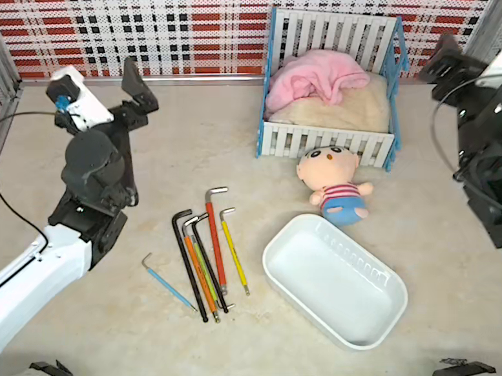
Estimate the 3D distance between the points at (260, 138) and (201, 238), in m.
0.25
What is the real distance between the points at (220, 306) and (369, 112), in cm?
52.5
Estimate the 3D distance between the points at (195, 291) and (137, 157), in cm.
34.0
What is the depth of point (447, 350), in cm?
81.8
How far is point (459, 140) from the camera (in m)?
0.58
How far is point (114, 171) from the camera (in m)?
0.58
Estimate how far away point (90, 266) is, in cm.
58.9
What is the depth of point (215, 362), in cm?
82.1
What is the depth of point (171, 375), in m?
0.80
